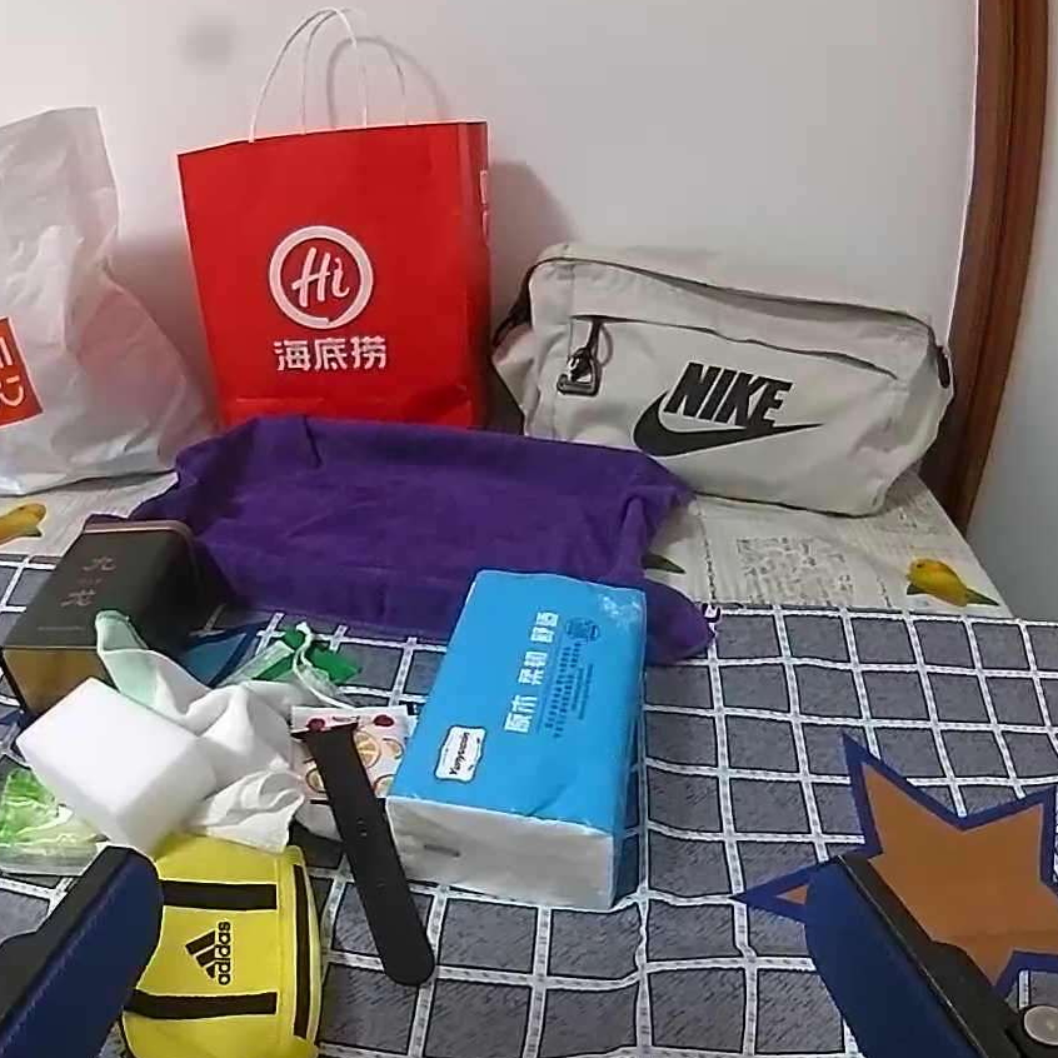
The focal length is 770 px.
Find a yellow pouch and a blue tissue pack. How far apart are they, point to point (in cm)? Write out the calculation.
Yellow pouch: pixel (226, 1001), depth ≈ 24.9 cm
Blue tissue pack: pixel (512, 798), depth ≈ 27.9 cm
Difference across the image ≈ 12.8 cm
Depth difference = 27.9 − 24.9 = 3.0 cm
Total distance = √(difference across the image² + depth difference²) = √(12.8² + 3.0²) = 13.1 cm
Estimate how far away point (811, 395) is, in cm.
52.4
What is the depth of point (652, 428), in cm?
55.1
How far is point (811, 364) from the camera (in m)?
0.523
